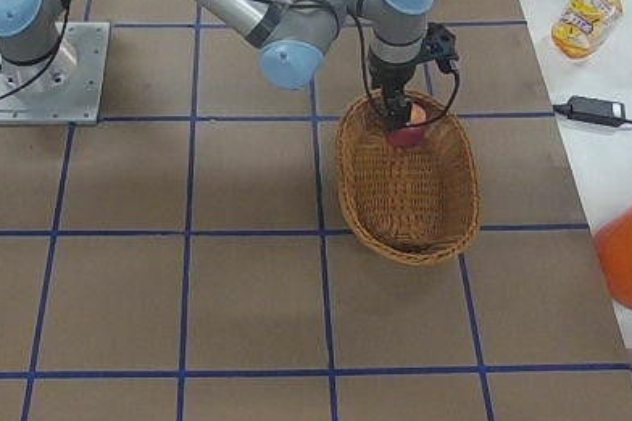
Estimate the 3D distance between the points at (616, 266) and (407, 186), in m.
0.372
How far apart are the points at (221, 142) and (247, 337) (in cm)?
37.1
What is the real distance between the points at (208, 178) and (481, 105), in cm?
56.2
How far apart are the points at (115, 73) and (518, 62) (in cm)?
84.0
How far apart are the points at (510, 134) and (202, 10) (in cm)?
69.1
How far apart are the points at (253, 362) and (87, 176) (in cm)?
45.6
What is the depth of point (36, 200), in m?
1.094
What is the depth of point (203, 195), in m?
1.096
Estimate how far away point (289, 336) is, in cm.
97.3
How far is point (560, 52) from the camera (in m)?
1.350
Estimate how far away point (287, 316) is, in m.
0.988
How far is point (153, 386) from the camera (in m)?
0.936
